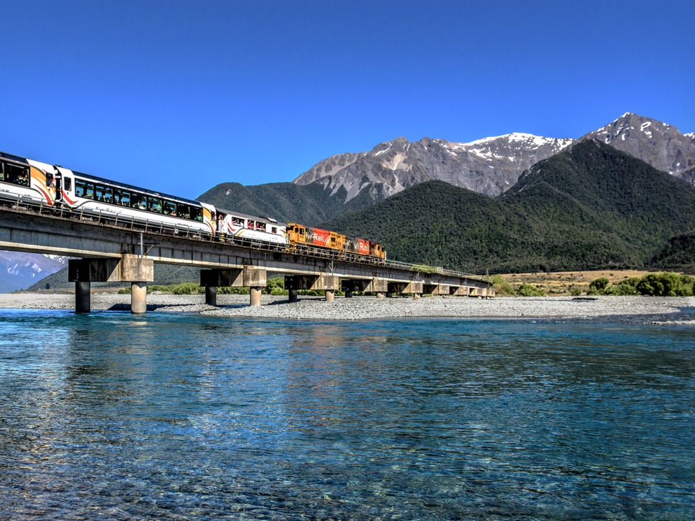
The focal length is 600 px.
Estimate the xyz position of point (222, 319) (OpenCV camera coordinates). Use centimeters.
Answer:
(-1109, 530, 5325)

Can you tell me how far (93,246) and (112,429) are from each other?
42.3m

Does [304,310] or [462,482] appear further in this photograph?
[304,310]

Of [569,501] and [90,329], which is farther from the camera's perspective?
[90,329]

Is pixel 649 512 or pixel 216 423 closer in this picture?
pixel 649 512

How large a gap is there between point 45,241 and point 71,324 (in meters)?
6.75

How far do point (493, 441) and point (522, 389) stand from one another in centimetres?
621

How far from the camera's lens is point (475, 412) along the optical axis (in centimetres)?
1384

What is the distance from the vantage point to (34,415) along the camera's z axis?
499 inches

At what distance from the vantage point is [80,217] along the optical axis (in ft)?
156

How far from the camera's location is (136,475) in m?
8.70

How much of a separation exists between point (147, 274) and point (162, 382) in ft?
128

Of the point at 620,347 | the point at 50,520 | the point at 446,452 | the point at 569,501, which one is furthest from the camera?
the point at 620,347

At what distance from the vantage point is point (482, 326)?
43995 millimetres

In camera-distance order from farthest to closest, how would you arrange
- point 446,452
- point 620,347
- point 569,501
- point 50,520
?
point 620,347 > point 446,452 > point 569,501 > point 50,520

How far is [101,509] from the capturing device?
7345mm

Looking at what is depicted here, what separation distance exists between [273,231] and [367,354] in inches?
2182

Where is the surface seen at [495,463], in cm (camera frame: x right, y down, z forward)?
(239, 328, 987)

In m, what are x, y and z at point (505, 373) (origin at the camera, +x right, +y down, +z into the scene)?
(5.19, 3.73, 20.07)

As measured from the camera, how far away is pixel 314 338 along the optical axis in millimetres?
33196

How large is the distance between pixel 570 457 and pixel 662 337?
2809 centimetres

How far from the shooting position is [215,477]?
8.78 m

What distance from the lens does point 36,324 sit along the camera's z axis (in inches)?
1743
